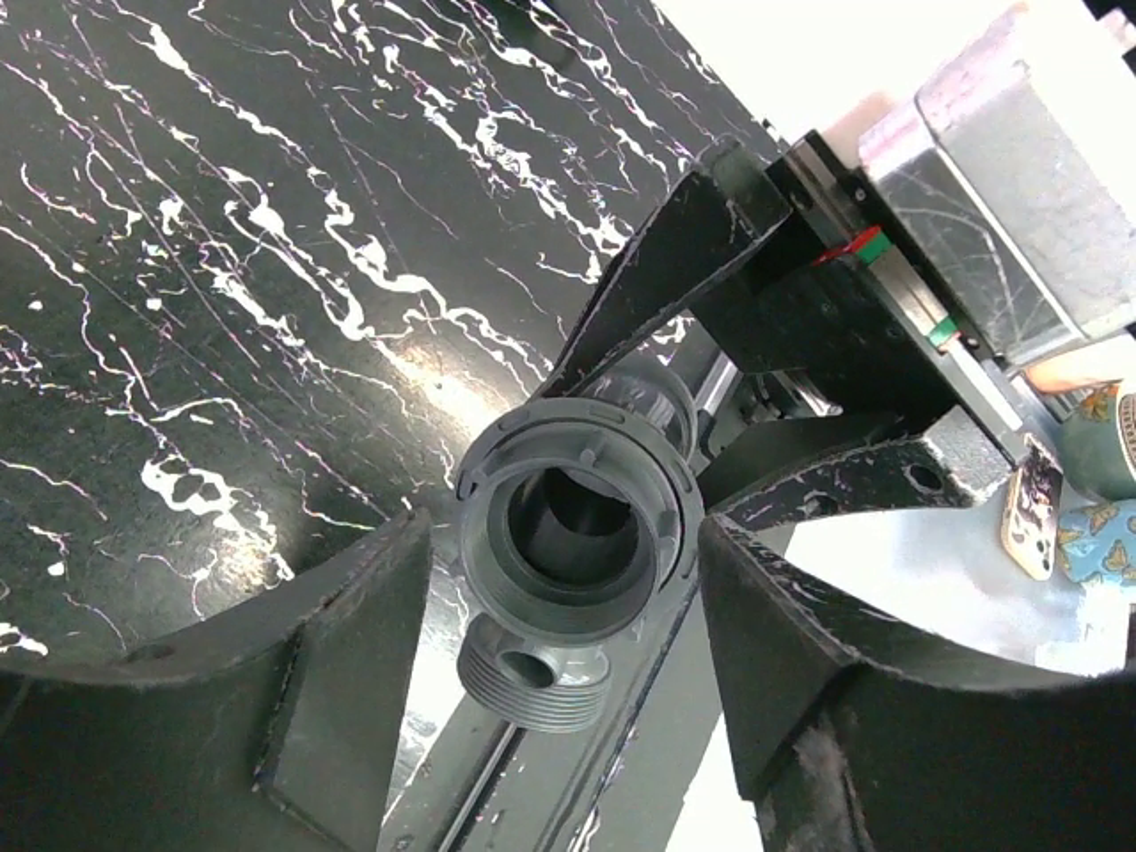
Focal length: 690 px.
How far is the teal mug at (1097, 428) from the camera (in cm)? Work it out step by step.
Physical span ≈ 11.5 cm
Endpoints: (1097, 389), (1097, 496)
Apparent span = 496 - 389 = 107 px
Distance = focal length × physical span / apparent span = 690 × 11.5 / 107 = 74.2 cm
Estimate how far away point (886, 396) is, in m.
0.165
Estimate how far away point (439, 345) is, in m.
0.427
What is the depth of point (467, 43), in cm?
49.7
